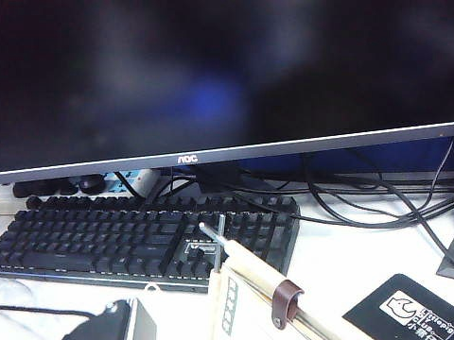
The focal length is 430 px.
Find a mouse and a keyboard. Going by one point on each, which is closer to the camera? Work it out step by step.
Mouse: at (92, 184), depth ≈ 66.7 cm
Keyboard: at (117, 241), depth ≈ 56.5 cm
Depths: 56.5 < 66.7
Answer: keyboard
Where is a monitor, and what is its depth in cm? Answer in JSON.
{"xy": [79, 87], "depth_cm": 45.1}
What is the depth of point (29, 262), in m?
0.58
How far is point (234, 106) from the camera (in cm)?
45.7
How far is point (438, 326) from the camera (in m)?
0.45
